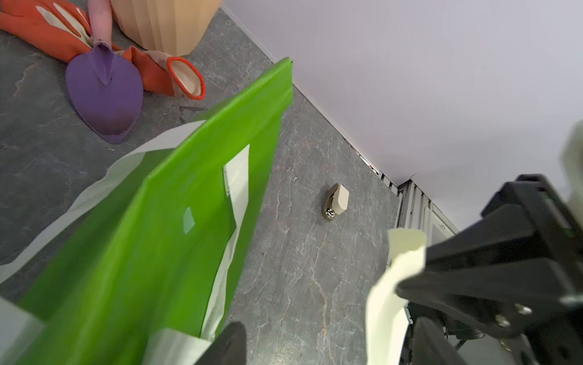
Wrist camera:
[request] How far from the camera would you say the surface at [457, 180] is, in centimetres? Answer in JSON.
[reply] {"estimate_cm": 63.3}
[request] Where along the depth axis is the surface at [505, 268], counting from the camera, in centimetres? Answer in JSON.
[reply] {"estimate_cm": 11.3}
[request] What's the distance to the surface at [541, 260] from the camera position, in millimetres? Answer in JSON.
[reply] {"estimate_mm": 110}
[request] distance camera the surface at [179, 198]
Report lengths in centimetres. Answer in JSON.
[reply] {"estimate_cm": 13.1}
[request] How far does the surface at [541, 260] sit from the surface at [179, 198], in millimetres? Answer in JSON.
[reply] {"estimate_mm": 170}
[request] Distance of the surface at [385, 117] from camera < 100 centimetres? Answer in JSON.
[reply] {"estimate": true}
